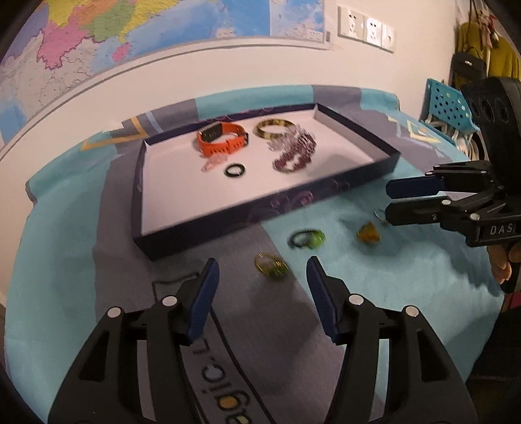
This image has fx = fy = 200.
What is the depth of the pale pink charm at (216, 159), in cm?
23.4
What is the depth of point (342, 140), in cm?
27.7
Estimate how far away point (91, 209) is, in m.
0.186
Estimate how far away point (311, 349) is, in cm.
10.1
